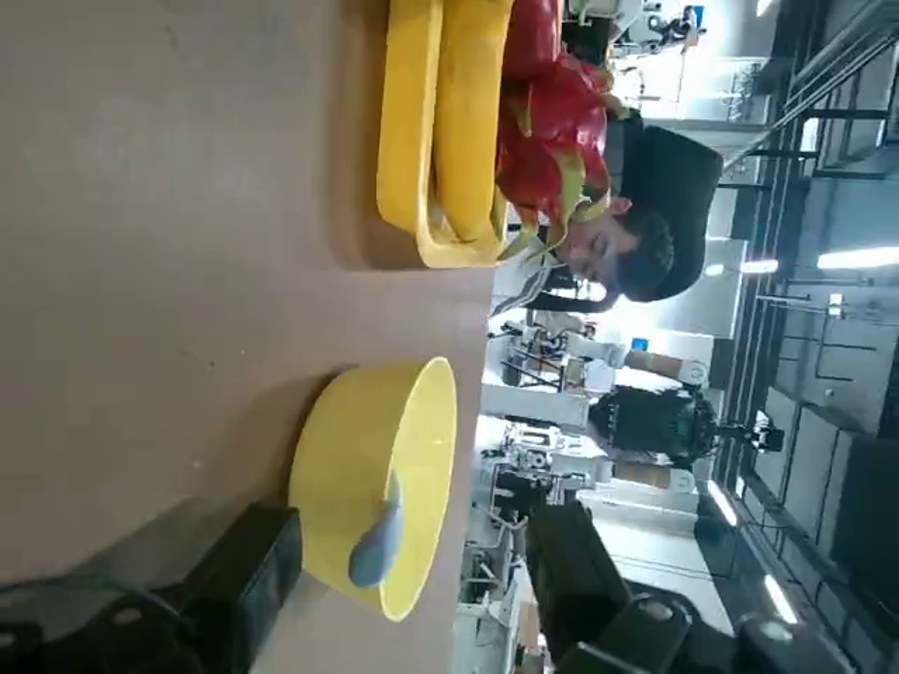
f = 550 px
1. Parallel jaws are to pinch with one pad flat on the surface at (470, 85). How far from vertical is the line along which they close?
74 degrees
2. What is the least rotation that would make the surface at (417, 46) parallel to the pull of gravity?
31 degrees
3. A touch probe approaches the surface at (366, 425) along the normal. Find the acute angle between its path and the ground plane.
17 degrees
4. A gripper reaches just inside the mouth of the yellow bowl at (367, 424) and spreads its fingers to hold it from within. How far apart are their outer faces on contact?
11 centimetres
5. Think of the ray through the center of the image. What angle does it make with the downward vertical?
77 degrees
